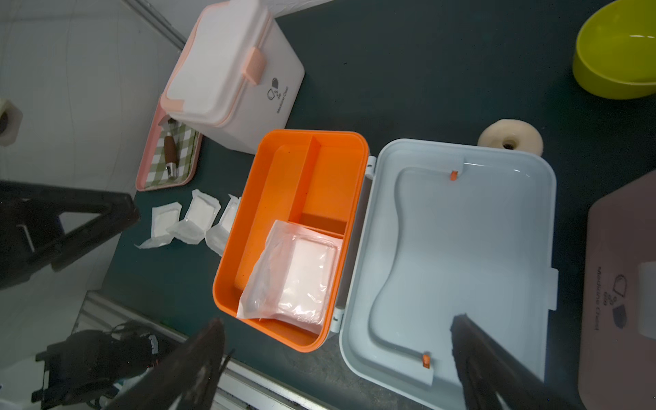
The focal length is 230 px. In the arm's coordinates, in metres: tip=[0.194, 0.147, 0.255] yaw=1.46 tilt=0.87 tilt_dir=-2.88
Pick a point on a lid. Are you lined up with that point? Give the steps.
Lid: pixel (454, 252)
Going straight down, the gripper lands at: (396, 305)
Gap right in the image ≈ 0.060 m
Gap up in the image ≈ 0.047 m
Image right, in the arm's axes = (cos(yaw), sin(yaw)) = (cos(1.46), sin(1.46)) = (0.111, 0.994)
Image up, in the arm's axes = (-sin(yaw), cos(yaw)) = (-0.994, 0.111)
Move = gap right * image right + gap up * image up = 0.060 * (0.111, 0.994) + 0.047 * (-0.994, 0.111) = (-0.040, 0.065) m
New position = tip + move = (0.194, 0.147) + (-0.040, 0.065) = (0.154, 0.212) m
Length of the move = sqrt((-0.040)^2 + 0.065^2) = 0.076 m
Lined up (within 0.02 m)? 0.076 >= 0.02, so no
